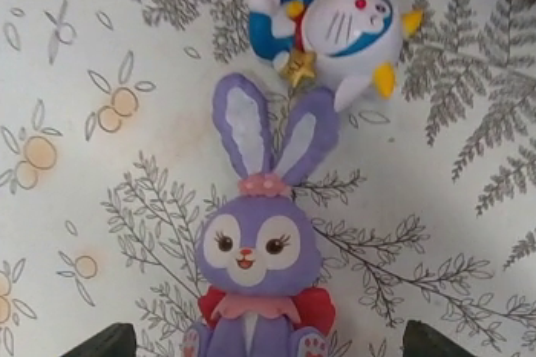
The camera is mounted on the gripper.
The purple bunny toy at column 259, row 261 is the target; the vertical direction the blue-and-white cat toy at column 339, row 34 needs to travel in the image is down.
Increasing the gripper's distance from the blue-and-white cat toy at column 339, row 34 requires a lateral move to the left.
